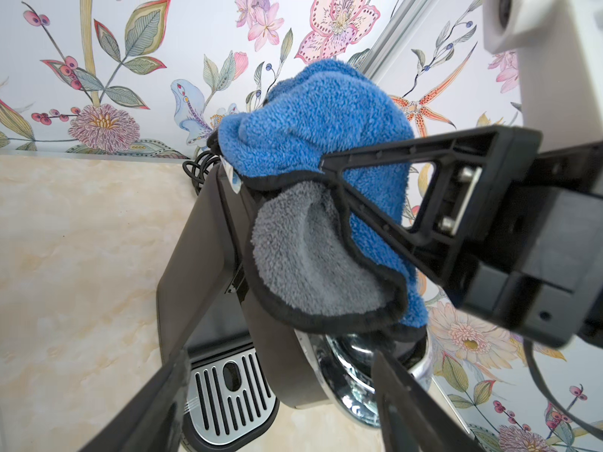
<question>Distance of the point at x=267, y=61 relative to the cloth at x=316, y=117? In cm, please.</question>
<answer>38.4 centimeters</answer>
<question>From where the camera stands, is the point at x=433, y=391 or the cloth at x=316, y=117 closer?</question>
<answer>the cloth at x=316, y=117</answer>
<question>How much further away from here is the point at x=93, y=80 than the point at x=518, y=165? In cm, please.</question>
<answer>21.3 centimeters</answer>
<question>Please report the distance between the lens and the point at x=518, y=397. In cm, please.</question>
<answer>48.2 centimeters</answer>
